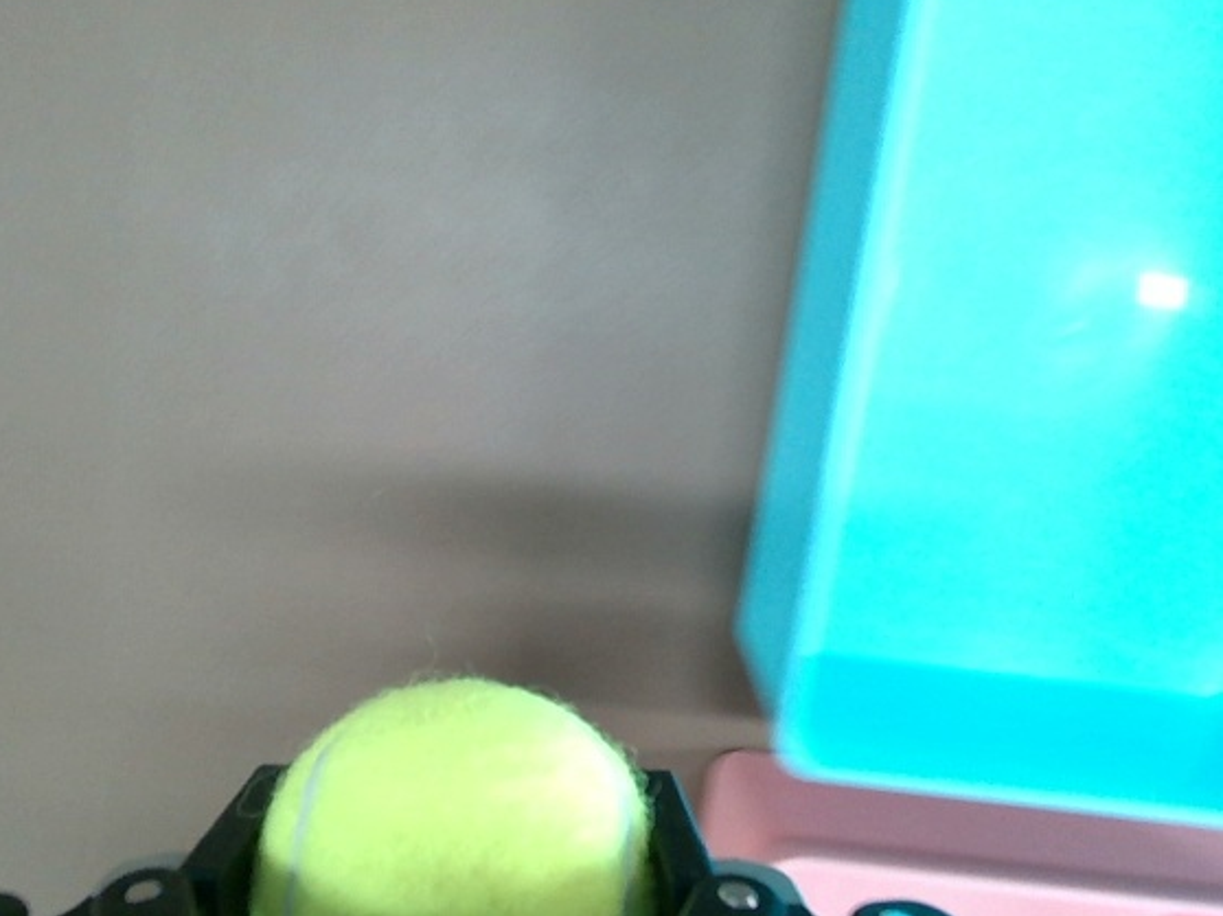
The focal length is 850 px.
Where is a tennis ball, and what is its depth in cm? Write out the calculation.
Location: (450, 875)
Edge pixels: (259, 850), (645, 850)
Apparent span = 645 - 259 = 386 px
Actual span ≈ 6.0 cm
Distance = focal length · actual span / apparent span = 850 · 6.0 / 386 = 13.2 cm
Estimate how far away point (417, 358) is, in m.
0.348
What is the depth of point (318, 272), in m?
0.342
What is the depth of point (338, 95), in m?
0.330
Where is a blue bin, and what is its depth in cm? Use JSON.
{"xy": [983, 619], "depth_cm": 36.7}
